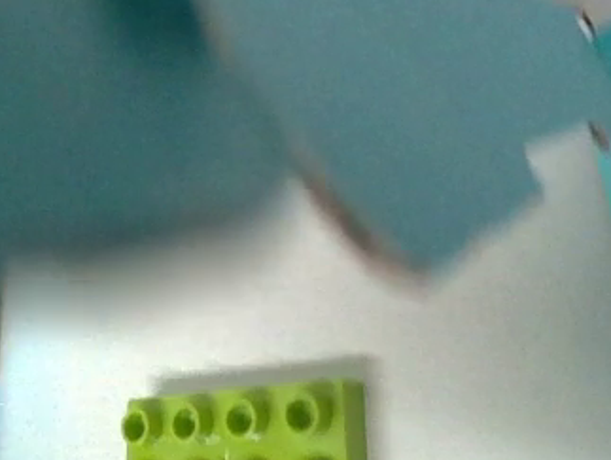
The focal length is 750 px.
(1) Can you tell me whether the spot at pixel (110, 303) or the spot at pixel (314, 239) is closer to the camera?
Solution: The spot at pixel (314, 239).
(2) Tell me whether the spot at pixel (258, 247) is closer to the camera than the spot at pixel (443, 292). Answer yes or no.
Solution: No.
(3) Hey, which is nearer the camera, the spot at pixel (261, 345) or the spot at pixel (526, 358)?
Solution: The spot at pixel (526, 358).
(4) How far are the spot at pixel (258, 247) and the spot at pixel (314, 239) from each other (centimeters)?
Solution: ~1.7 centimetres.
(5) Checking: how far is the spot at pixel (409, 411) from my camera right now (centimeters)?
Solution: ~16.3 centimetres.
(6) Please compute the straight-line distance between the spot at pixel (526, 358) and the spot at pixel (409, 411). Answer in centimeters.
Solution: ~2.7 centimetres.
